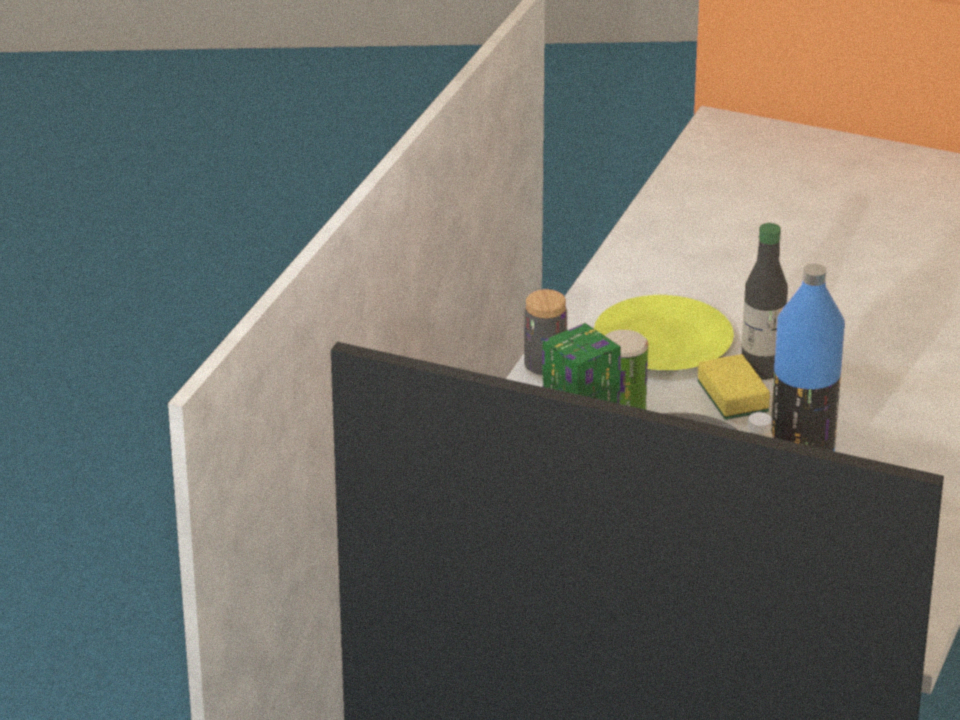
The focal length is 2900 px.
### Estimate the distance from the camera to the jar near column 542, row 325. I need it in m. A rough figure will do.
4.1

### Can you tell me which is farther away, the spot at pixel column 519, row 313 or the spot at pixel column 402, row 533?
spot at pixel column 519, row 313

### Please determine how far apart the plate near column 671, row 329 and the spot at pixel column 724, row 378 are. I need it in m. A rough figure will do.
0.2

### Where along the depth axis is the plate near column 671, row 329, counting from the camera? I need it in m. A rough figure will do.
4.2

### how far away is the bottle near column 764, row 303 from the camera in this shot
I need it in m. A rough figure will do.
4.0

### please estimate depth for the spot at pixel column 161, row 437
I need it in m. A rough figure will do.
5.6

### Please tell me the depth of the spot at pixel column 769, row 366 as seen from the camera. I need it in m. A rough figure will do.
4.1

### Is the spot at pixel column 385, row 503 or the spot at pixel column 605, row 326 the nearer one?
spot at pixel column 385, row 503

